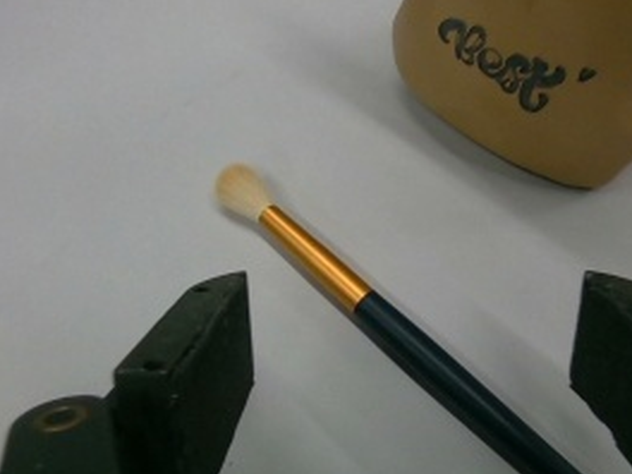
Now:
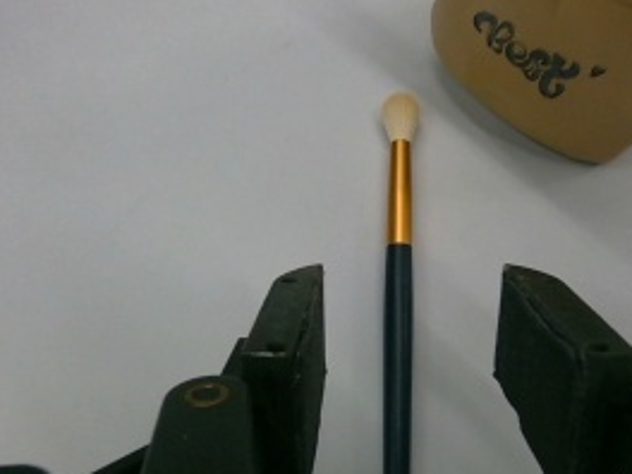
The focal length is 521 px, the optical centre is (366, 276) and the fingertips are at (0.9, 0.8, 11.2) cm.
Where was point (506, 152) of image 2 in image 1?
[486, 180]
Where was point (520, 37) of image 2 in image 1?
[493, 42]
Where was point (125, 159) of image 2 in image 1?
[44, 205]
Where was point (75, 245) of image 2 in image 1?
out of view
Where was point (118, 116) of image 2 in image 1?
[39, 157]
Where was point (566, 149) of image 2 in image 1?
[554, 173]
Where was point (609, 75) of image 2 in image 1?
[600, 78]
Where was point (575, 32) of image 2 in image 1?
[557, 28]
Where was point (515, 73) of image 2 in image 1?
[490, 86]
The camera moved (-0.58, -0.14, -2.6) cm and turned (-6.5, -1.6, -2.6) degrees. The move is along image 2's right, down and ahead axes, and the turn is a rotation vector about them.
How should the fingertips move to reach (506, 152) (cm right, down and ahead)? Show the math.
Match in image 1: (486, 180)
Lens distortion: small
With the camera's turn undone = (486, 180) rotated by (6.5, 1.6, 2.6) degrees = (511, 123)
Parallax in y = 123 - 152 = -29 px
Pixels from centre = 123 - 276 = -153 px
Depth = (focal length * move down - pixels from centre * move ahead) / parallax = (521 * (-0.14) - (-153) * (-2.6)) / (-29) = (-72.94 - 397.8) / (-29) = -470.74 / (-29) = 16.2 cm
Right of the camera = (x - centre x) * depth / focal length = (506 - 366) * 16.2 / 521 = 4.4 cm
Down from the camera = (y - centre y) * depth / focal length = (152 - 276) * 16.2 / 521 = -3.9 cm
From the fingertips = (right, down, depth) - fingertips = (4.4, -3.9, 16.2) - (0.9, 0.8, 11.2) = (3.5, -4.7, 5.0) cm
If I closed now, would that point be between the fingertips? no
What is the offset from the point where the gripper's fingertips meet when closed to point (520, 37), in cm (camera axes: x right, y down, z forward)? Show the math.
Match in image 1: (493, 42)
Lens distortion: small
With the camera's turn undone = (493, 42) rotated by (6.5, 1.6, 2.6) degrees = (529, -28)
Parallax in y = -28 - 37 = -65 px
Pixels from centre = -28 - 276 = -304 px
Depth = (focal length * move down - pixels from centre * move ahead) / parallax = (521 * (-0.14) - (-304) * (-2.6)) / (-65) = (-72.94 - 790.4) / (-65) = -863.34 / (-65) = 13.3 cm
Right of the camera = (x - centre x) * depth / focal length = (520 - 366) * 13.3 / 521 = 3.9 cm
Down from the camera = (y - centre y) * depth / focal length = (37 - 276) * 13.3 / 521 = -6.1 cm
From the fingertips = (right, down, depth) - fingertips = (3.9, -6.1, 13.3) - (0.9, 0.8, 11.2) = (3.0, -6.9, 2.1) cm
If I closed now, would that point be between the fingertips? no
